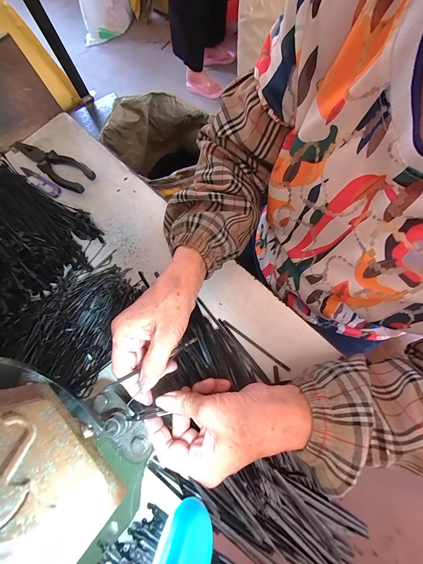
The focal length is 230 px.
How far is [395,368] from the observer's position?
235mm

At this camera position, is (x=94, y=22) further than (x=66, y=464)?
Yes

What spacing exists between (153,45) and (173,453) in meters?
2.386

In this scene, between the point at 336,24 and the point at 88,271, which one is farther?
the point at 88,271

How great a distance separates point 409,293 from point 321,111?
0.174m

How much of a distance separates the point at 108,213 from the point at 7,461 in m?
0.337

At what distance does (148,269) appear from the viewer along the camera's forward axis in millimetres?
338

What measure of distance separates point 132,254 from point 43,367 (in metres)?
0.185

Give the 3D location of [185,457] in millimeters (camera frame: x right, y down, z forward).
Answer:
(-23, 153, 204)

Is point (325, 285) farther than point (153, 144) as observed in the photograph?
No

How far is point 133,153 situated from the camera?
2.497 ft

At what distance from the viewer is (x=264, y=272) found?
0.417 metres

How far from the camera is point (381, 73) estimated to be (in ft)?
0.504

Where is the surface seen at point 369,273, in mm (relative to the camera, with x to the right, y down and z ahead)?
(159, -8, 235)

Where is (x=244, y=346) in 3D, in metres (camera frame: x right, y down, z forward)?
(0.042, 0.082, 0.300)

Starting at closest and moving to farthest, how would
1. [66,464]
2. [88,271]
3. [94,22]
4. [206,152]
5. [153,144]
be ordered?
[66,464] → [206,152] → [88,271] → [153,144] → [94,22]

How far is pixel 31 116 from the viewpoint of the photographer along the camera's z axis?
42.1cm

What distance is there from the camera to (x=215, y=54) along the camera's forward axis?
1.509 metres

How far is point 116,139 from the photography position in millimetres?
686

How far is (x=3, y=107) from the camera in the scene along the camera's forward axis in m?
0.390

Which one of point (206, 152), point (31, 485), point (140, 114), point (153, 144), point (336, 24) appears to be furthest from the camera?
point (153, 144)

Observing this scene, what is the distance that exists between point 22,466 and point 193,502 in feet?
0.252

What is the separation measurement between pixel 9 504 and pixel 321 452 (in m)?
0.190
